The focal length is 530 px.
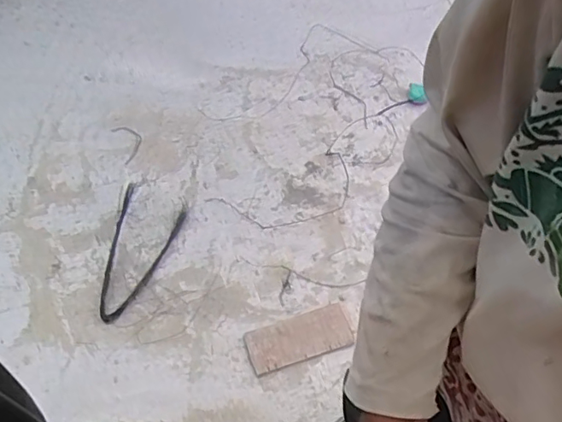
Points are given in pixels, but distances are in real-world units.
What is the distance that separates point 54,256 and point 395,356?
4.879ft

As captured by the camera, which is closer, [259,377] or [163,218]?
[259,377]

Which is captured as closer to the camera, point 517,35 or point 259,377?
point 517,35

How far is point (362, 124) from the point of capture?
196.2 centimetres

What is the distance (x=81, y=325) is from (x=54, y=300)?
12.5cm

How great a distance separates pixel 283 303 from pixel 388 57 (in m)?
1.166

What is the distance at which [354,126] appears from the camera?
1956mm

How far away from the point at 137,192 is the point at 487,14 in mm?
1579

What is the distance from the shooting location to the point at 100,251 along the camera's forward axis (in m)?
1.659

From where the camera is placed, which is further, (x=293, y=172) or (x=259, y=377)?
(x=293, y=172)

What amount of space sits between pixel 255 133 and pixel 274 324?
750mm

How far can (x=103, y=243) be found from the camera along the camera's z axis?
1.673 m

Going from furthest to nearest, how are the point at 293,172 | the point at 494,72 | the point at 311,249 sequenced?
1. the point at 293,172
2. the point at 311,249
3. the point at 494,72

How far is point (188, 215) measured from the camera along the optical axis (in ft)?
5.656

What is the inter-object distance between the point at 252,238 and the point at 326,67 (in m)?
0.877

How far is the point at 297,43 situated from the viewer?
226.3 cm

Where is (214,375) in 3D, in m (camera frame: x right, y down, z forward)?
(-0.178, 0.443, 1.429)

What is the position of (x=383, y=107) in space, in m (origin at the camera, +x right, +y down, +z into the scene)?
(0.391, -0.394, 2.016)

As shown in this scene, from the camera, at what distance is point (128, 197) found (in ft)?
5.744

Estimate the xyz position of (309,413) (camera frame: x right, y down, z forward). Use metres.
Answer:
(0.074, 0.522, 1.366)

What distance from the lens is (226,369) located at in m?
1.438

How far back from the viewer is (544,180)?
1.032 feet

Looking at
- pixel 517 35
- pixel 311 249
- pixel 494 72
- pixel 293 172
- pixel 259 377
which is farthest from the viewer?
pixel 293 172
